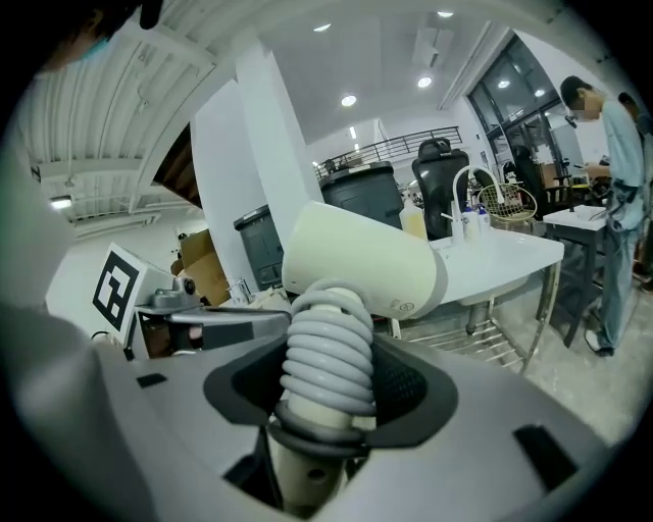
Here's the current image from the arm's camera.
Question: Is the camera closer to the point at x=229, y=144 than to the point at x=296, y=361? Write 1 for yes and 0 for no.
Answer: 0

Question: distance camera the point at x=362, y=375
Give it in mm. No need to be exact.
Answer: 74 millimetres

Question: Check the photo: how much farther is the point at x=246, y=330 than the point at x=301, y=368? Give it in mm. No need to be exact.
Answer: 38 millimetres

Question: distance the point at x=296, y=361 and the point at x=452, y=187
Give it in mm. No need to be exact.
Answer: 1468 millimetres

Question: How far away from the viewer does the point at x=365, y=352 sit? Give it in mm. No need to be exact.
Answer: 85 millimetres

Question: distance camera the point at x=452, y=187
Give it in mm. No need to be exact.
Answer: 954 millimetres

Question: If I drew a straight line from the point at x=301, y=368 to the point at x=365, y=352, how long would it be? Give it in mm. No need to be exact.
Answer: 39 millimetres

